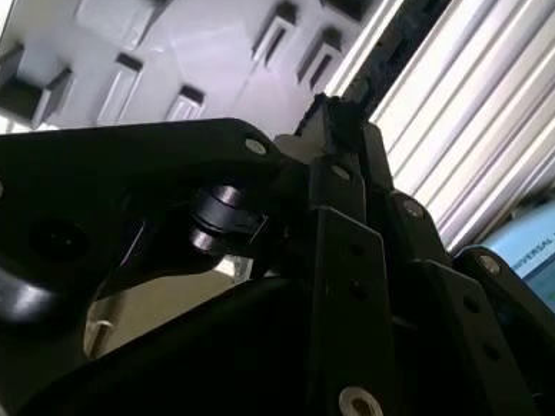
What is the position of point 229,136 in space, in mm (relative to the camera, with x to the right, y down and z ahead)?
(-9, -14, 107)

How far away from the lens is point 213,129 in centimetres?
10.7

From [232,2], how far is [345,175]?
0.942 feet

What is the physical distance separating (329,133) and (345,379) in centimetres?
8.3

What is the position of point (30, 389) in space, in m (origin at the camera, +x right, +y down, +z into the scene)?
(-0.027, 0.020, 0.066)

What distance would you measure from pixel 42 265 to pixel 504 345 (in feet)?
0.212

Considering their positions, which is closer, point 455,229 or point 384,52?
point 384,52

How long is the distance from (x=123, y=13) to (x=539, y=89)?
0.309 m

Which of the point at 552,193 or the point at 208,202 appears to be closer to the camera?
the point at 208,202

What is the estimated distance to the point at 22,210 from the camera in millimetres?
74

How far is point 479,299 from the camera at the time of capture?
9.3 centimetres

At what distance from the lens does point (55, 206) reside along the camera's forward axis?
76 millimetres

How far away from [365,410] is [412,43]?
0.353ft

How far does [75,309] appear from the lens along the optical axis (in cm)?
7.1

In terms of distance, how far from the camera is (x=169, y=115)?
1.328 feet

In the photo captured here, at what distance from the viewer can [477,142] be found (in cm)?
42.9

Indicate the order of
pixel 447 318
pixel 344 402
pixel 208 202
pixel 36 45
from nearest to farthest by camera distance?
pixel 344 402, pixel 447 318, pixel 208 202, pixel 36 45

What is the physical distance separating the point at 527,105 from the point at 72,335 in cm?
41.1

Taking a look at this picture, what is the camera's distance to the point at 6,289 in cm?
6.7

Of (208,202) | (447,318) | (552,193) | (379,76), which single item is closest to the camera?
(447,318)

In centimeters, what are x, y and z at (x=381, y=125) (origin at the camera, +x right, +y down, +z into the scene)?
(7.9, -6.3, 42.2)

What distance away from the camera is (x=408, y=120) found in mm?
421
